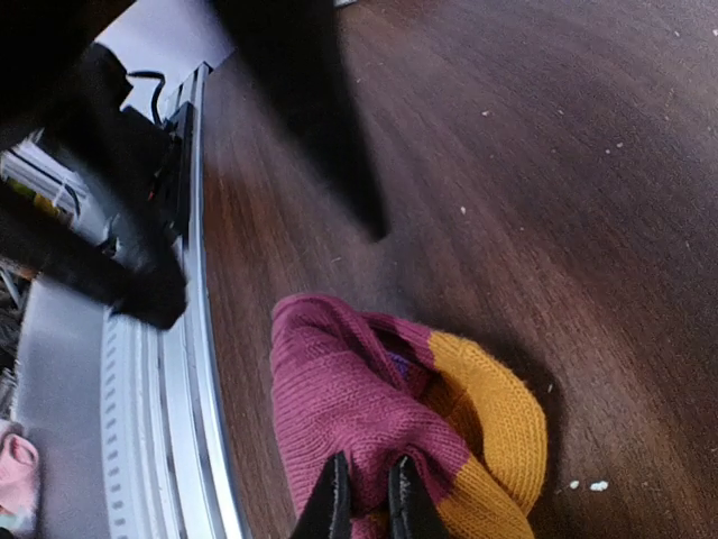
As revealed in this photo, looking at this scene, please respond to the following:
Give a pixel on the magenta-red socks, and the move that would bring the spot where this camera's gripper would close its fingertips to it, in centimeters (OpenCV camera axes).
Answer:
(337, 394), offset (-0.9, -2.2, 0.0)

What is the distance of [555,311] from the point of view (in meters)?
0.10

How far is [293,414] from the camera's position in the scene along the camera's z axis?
0.10 m

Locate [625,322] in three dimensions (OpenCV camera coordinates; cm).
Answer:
(7.5, 1.6, 9.1)

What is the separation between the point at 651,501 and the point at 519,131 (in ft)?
0.44

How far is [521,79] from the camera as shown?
144 millimetres

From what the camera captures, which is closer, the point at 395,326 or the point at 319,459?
the point at 319,459

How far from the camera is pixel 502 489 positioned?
78mm

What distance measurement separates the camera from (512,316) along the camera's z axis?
0.363 ft

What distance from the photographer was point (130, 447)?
180 millimetres

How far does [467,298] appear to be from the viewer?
121 mm

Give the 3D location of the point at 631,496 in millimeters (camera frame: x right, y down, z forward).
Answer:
(71, 61, 71)

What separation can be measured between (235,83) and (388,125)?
0.692 ft

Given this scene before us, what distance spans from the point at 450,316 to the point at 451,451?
0.159 feet

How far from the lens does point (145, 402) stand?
0.618 ft

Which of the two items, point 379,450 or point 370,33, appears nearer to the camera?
point 379,450

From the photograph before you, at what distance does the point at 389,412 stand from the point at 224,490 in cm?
10.4

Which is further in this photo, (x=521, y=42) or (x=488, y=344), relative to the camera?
(x=521, y=42)
